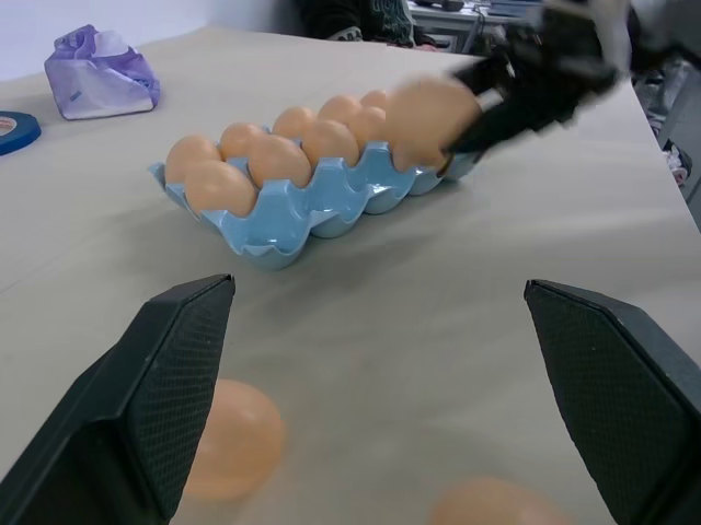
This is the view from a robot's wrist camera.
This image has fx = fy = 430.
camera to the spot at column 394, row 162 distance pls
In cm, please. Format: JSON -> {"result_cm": 30.2}
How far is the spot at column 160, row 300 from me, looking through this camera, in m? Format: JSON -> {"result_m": 0.078}
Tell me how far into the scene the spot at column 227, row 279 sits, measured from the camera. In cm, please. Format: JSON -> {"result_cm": 10.0}
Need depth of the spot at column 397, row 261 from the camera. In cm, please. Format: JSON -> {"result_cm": 27.2}
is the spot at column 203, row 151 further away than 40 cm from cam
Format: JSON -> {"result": false}
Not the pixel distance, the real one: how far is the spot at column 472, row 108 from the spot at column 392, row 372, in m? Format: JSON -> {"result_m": 0.170}
